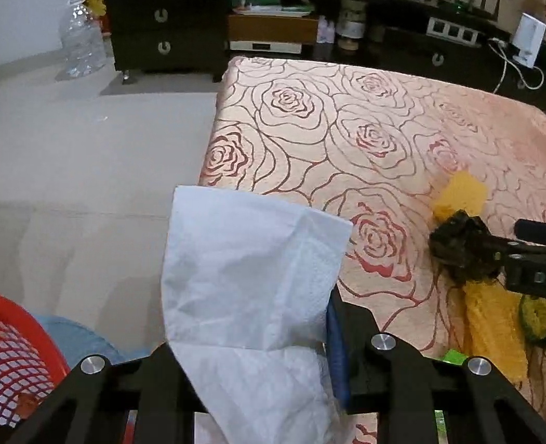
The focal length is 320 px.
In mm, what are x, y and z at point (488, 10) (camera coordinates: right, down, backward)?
(1013, -981, -1008)

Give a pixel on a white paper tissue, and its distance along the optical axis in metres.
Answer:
[252, 270], 0.086 metres

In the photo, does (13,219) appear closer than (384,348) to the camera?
No

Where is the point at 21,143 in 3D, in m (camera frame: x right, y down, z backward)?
(-1.007, -0.292, -0.963)

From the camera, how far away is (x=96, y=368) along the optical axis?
67 mm

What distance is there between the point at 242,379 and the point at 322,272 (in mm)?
40

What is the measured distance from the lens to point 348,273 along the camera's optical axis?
233mm

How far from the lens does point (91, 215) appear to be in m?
0.76

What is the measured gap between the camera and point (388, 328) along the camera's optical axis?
0.671 ft

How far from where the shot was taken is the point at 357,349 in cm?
8.0

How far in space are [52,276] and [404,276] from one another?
0.76 m

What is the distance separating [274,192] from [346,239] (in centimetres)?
18.5

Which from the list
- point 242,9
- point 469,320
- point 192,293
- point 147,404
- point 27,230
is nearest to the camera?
point 147,404

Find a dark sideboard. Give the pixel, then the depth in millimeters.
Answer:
(201,23), 1043 millimeters

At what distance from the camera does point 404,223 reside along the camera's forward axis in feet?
0.88

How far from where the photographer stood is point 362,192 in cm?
28.8

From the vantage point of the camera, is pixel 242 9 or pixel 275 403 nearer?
pixel 275 403

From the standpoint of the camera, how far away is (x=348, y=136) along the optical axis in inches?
13.62

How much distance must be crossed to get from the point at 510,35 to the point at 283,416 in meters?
1.57
